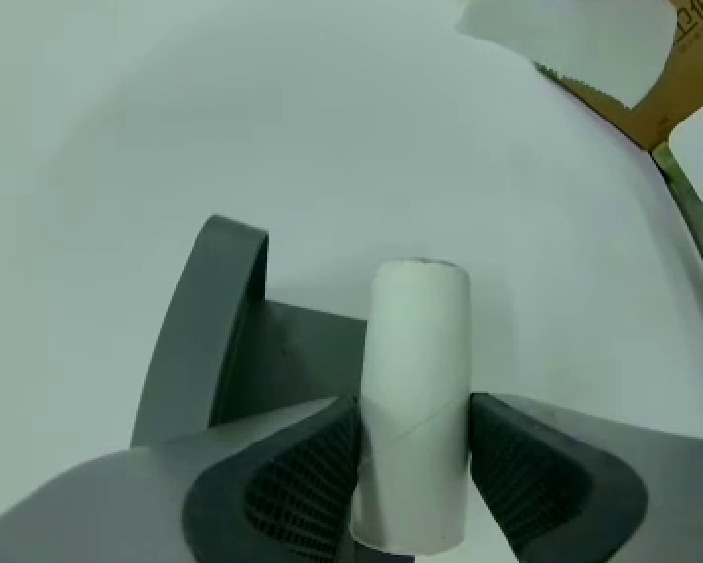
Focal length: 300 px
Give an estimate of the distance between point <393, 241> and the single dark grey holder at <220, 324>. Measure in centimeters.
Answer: 16
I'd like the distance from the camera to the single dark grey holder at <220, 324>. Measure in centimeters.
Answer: 9
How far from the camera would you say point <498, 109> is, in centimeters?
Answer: 39
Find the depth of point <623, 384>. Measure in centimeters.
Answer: 25
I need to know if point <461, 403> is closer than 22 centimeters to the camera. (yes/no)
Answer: yes
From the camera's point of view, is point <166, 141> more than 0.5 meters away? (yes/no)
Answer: no
